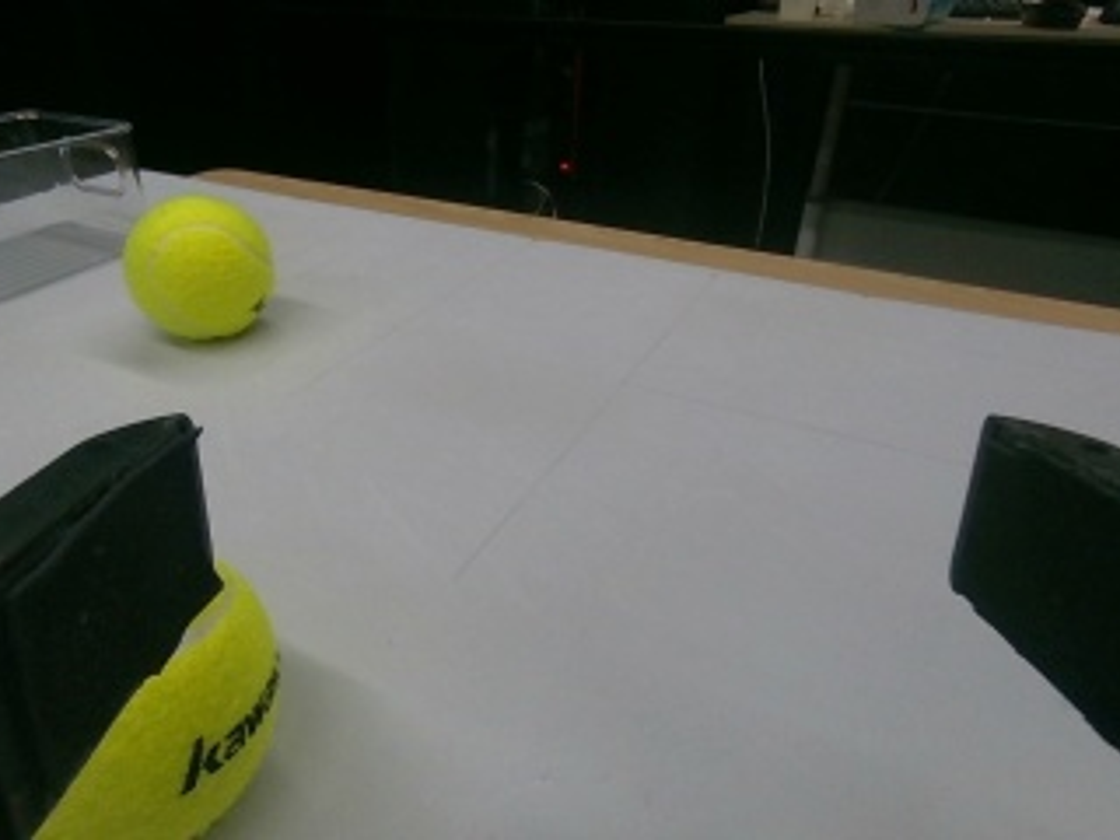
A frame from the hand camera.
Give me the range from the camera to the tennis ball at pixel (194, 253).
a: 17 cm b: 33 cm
b
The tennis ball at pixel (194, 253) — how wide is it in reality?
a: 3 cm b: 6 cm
b
